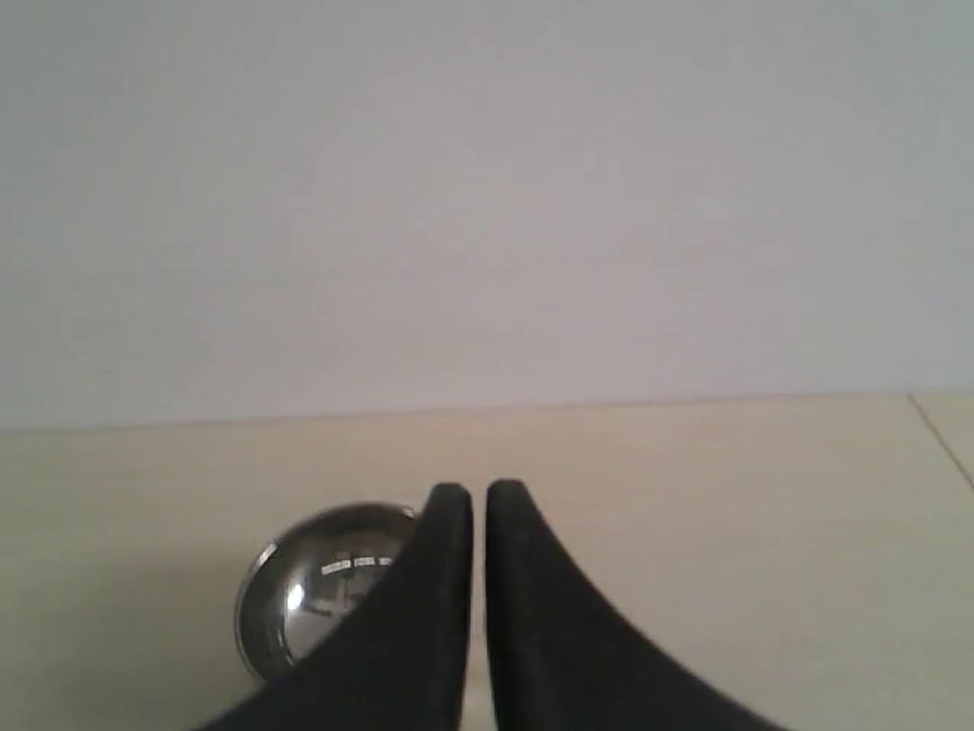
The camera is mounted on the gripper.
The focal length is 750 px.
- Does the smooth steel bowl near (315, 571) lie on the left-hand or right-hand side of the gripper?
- To line up with the smooth steel bowl near (315, 571), the gripper must shift left.
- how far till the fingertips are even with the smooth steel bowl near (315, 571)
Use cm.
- Ignoring sideways offset, the smooth steel bowl near (315, 571) is ahead of the fingertips along the gripper's axis by 30.6 cm.
